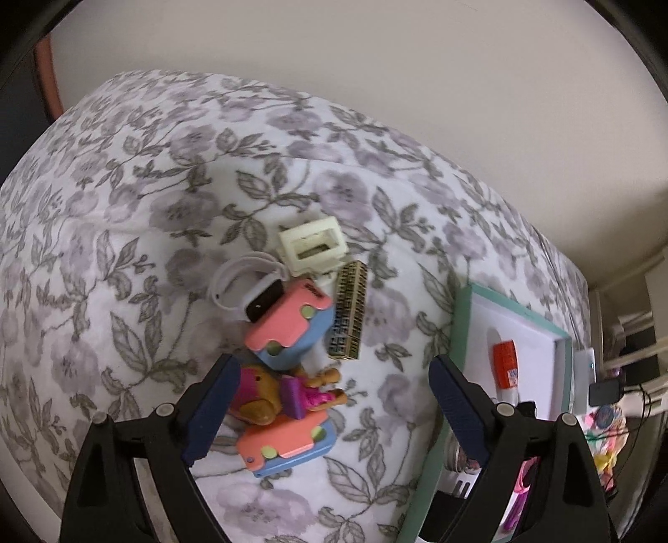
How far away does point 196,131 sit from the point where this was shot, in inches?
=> About 10.0 inches
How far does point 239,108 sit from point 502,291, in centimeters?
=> About 43.4 centimeters
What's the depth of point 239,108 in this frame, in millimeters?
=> About 286 millimeters
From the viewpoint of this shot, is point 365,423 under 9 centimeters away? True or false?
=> False
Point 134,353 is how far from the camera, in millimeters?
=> About 160 millimeters
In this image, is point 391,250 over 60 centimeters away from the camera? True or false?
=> False
